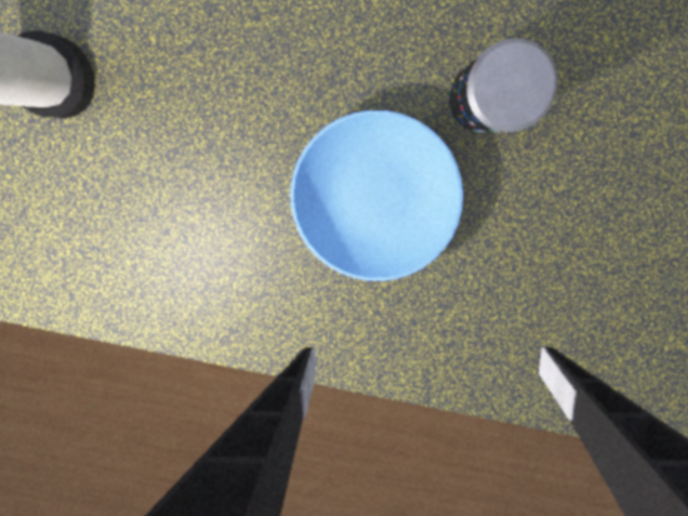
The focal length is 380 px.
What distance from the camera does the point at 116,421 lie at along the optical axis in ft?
4.674

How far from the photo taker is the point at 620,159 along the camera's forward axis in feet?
1.307

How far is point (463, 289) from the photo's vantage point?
0.470 m

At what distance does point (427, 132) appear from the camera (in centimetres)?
37.8

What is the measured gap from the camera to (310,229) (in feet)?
1.433

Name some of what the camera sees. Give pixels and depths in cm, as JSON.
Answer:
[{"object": "can", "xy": [504, 88], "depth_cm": 29.4}, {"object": "bowl", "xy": [377, 194], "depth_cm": 44.0}]

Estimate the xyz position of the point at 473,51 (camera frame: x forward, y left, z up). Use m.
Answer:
(0.381, -0.142, 0.224)

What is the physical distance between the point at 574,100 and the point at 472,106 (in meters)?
0.171

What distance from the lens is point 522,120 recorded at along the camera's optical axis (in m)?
0.300

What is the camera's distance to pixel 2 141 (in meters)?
0.477

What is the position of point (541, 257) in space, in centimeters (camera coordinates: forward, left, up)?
(44.5, -24.2, 0.4)

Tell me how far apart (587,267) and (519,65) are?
27.5cm

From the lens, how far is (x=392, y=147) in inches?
16.41
